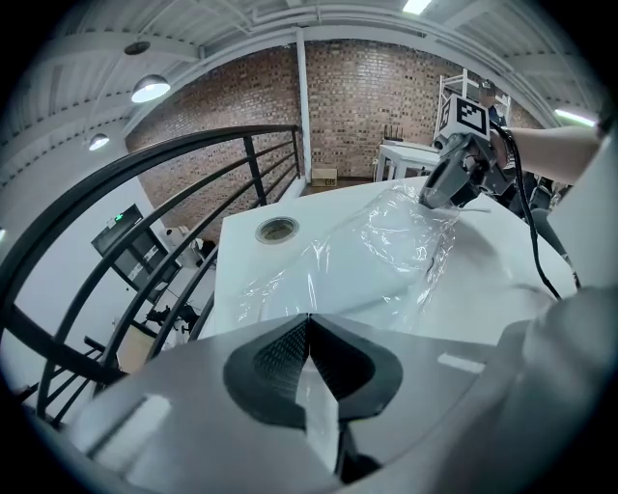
> Given 0.2 meters, is pixel (381, 278) nearer the camera than that? Return a boolean.
true
> Pixel (376, 157) or pixel (313, 293): which one is farther away from the camera?
pixel (376, 157)
> From the camera's point of view, which is nearer: pixel (324, 149) or pixel (257, 284)?
pixel (257, 284)
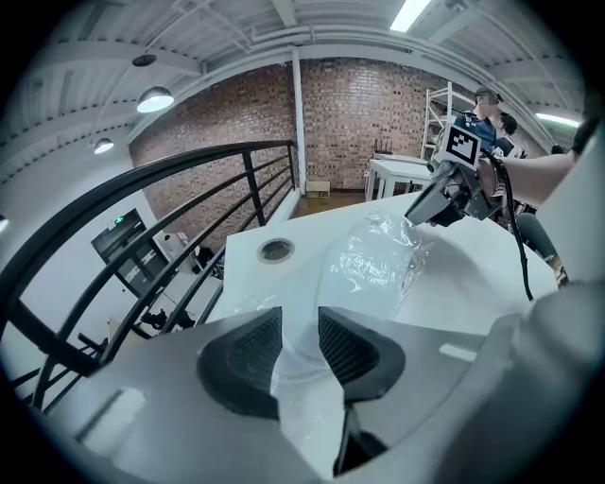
> Given 6 meters, is pixel (319, 163) nearer the camera than that? Return a boolean.
true
> Pixel (311, 106) or pixel (218, 165): which one is farther away from the camera?
pixel (218, 165)
> From the camera's point of view, which is nearer: pixel (275, 247) or pixel (266, 128)?
pixel (275, 247)
